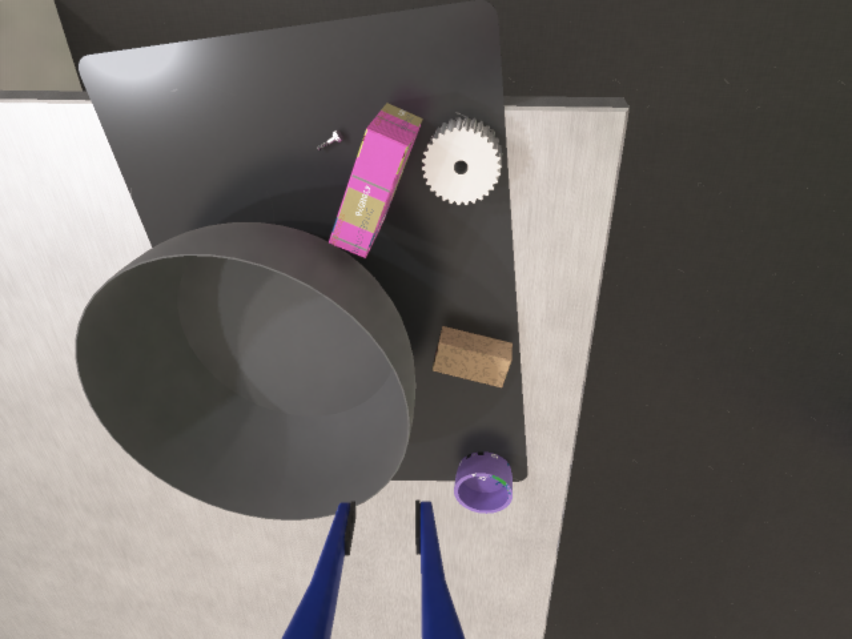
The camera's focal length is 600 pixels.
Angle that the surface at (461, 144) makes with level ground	0°
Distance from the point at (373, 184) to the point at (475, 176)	2.5 in
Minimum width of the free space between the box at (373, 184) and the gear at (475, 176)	0.3 in
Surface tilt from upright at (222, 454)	11°
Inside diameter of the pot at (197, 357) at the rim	8.7 in
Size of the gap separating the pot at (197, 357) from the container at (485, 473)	3.1 in
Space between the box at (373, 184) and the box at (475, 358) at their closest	3.6 in
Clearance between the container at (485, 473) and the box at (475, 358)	3.5 in
